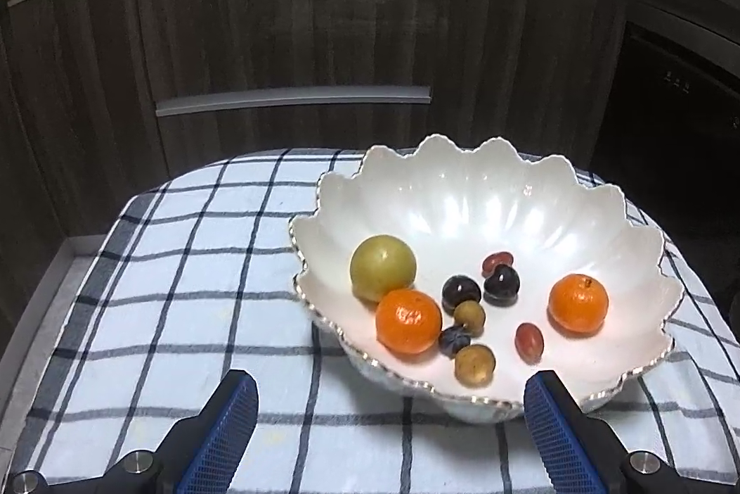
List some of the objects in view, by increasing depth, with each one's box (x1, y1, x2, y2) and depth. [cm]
blueberry: [438, 324, 472, 358]; 28.1 cm
green round fruit: [349, 235, 417, 303]; 29.0 cm
blueberry: [441, 274, 482, 315]; 30.5 cm
blueberry: [484, 263, 520, 306]; 31.5 cm
white scalloped bowl: [290, 135, 683, 422]; 39.4 cm

